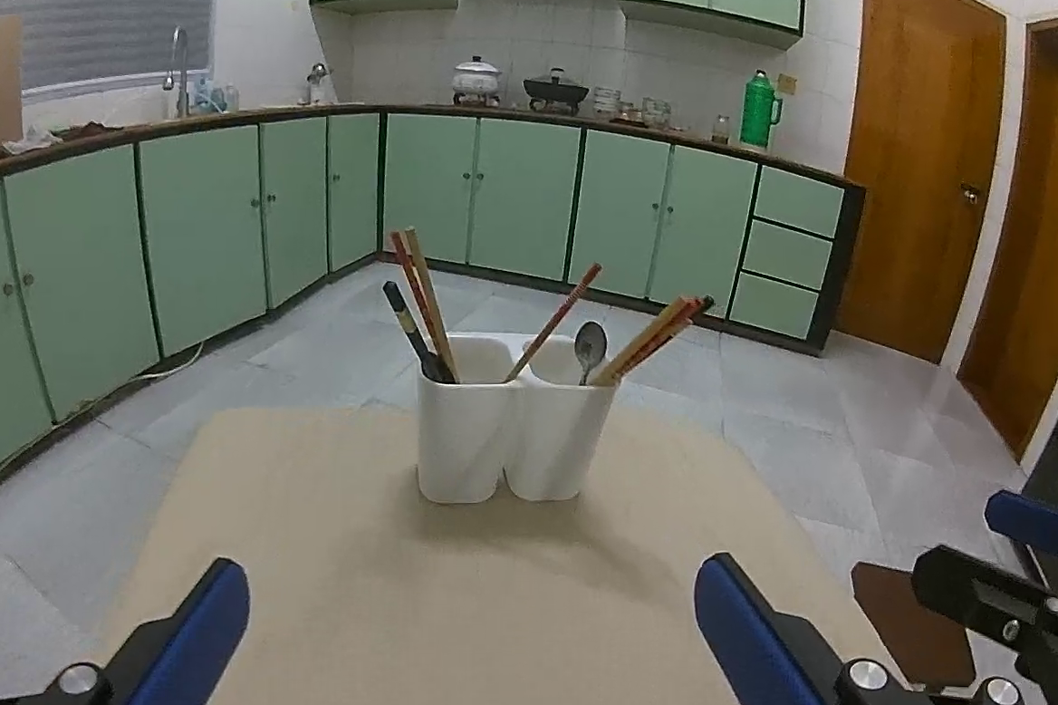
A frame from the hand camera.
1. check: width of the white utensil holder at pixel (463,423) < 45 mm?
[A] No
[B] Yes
[A]
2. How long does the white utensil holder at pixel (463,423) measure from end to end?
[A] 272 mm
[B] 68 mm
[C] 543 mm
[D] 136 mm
[D]
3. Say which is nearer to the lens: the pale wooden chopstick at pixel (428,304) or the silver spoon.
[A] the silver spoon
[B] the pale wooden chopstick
[B]
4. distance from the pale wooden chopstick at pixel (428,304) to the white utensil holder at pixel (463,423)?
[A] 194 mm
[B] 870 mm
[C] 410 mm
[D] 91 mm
[D]
